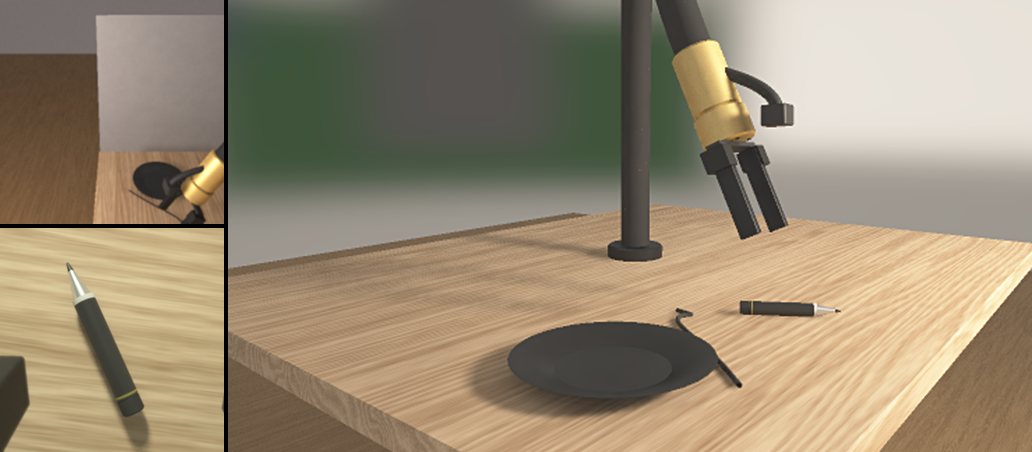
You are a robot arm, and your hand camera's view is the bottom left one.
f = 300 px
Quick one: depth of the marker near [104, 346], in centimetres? Somewhere near 19.6 cm.
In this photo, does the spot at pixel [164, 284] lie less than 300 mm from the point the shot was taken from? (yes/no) yes
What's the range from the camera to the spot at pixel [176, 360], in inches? Estimated at 8.3 in.
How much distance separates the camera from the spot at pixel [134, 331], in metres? Its depth is about 0.213 m.
